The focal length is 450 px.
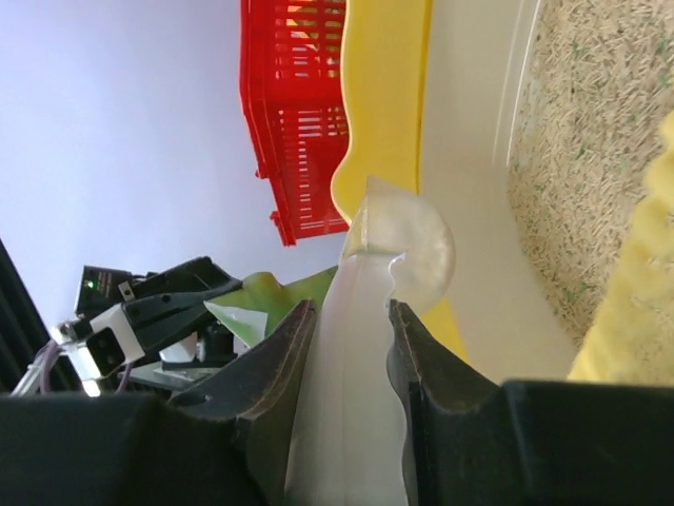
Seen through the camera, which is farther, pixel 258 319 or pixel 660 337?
pixel 258 319

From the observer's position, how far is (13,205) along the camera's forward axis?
1035 millimetres

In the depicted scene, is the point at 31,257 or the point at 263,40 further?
the point at 31,257

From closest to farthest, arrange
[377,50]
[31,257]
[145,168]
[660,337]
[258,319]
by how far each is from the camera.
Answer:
[660,337] < [377,50] < [258,319] < [145,168] < [31,257]

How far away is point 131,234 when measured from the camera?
1091 millimetres

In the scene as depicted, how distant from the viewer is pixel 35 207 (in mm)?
1042

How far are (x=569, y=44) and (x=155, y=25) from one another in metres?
0.810

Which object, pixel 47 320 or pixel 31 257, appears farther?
pixel 47 320

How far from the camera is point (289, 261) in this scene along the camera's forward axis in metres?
1.155

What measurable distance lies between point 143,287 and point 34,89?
2.224 ft

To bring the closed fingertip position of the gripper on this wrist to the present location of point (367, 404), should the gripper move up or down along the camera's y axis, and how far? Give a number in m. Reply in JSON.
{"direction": "down", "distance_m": 0.020}

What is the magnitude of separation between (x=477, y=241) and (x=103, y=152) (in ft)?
2.906

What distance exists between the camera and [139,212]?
1.060 meters

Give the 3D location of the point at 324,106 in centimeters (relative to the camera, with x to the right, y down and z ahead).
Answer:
(-1.2, -14.7, 45.4)

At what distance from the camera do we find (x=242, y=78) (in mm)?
423

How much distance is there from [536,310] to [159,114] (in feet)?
2.852

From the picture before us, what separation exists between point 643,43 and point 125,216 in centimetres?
106.6

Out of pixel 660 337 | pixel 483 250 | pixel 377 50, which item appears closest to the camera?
pixel 660 337

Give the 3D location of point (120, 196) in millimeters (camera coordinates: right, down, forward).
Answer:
(-490, -128, 1036)

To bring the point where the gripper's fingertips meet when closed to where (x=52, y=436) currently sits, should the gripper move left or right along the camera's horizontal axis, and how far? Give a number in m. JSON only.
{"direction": "left", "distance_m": 0.019}

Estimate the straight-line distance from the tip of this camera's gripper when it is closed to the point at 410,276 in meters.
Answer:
0.034

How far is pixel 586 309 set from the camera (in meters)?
0.274

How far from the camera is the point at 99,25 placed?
84.9 centimetres

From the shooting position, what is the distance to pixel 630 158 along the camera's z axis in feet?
0.746

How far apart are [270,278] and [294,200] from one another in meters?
0.226

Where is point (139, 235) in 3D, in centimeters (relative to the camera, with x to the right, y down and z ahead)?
(-47.1, -4.2, 109.2)

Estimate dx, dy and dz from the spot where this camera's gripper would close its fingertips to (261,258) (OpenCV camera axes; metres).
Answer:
(-0.187, -0.003, 0.997)
